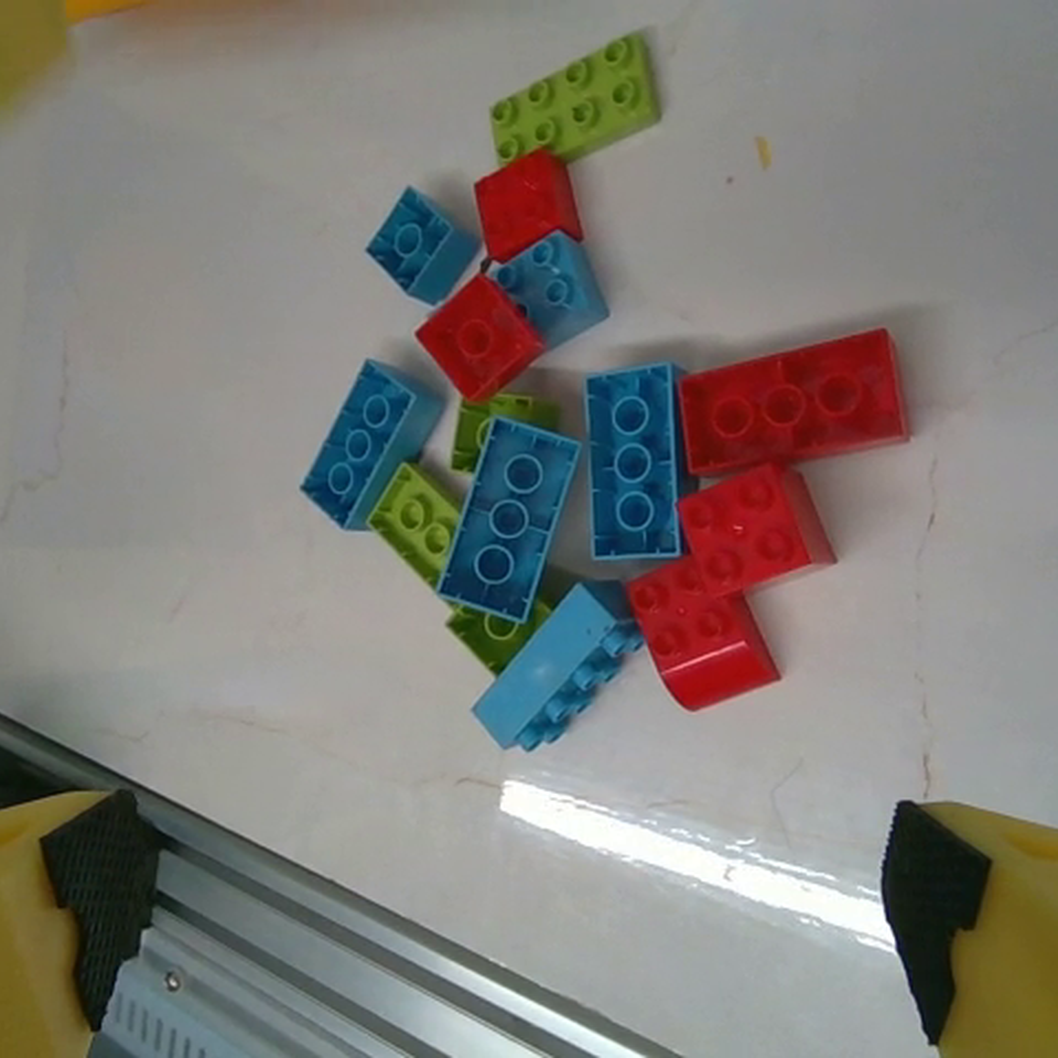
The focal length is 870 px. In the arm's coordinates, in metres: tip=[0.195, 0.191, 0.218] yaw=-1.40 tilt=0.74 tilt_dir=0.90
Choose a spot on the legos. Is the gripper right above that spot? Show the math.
Legos: pixel (530, 474)
Where the gripper would land: (853, 672)
Offset right in the picture ≈ -0.097 m
Offset up in the picture ≈ 0.065 m
Picture right, in the arm's axes = (cos(yaw), sin(yaw)) = (cos(-1.40), sin(-1.40)) = (0.170, -0.985)
Picture up, in the arm's axes = (-sin(yaw), cos(yaw)) = (0.985, 0.170)
Move = offset right × picture right + offset up × picture up = -0.097 × (0.170, -0.985) + 0.065 × (0.985, 0.170) = (0.048, 0.107) m
Goal = tip + move = (0.195, 0.191) + (0.048, 0.107) = (0.243, 0.298) m
Distance to move = √(0.048² + 0.107²) = 0.117 m
Lined up (within 0.02 m)? 0.117 ≥ 0.02, so no
